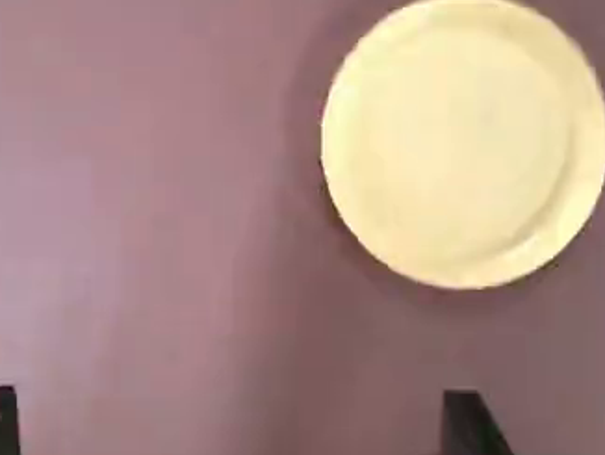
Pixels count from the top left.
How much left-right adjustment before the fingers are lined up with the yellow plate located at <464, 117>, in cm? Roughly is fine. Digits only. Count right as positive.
13
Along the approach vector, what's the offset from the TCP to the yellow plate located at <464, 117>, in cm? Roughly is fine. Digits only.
33
